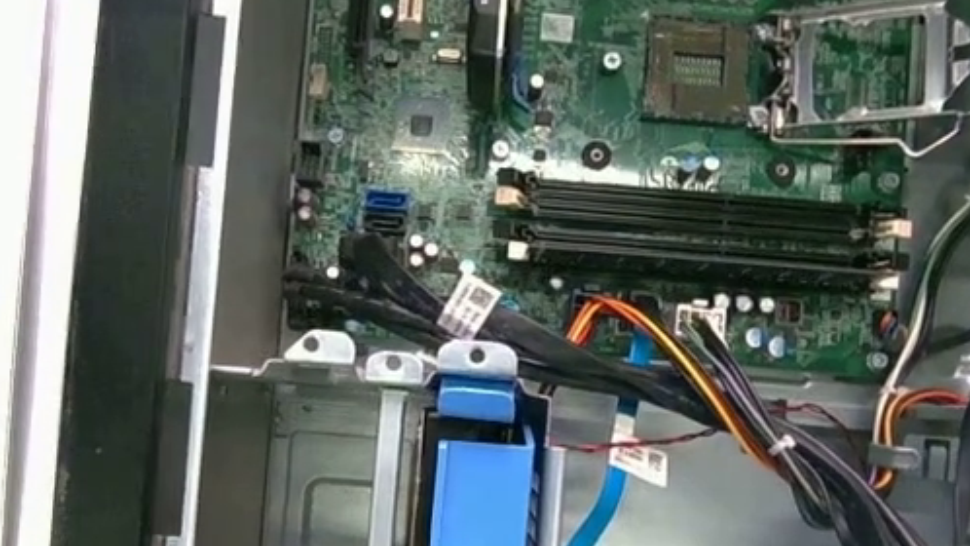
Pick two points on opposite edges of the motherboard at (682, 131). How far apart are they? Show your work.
Physical size ≈ 23.8 cm
Endpoints: (305, 107), (898, 146)
Size in the image = √((898 - 305)² + (146 - 107)²) = 594 px
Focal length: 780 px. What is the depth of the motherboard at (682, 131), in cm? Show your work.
Depth = focal length × physical size / size in the image = 780 × 23.8 / 594 = 31.3 cm
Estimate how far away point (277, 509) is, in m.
0.322
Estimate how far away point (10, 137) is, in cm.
33.3
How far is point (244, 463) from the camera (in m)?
0.283
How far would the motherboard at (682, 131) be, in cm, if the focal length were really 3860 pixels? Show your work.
Depth = focal length × physical size / size in the image = 3860 × 23.8 / 594 = 154.7 cm
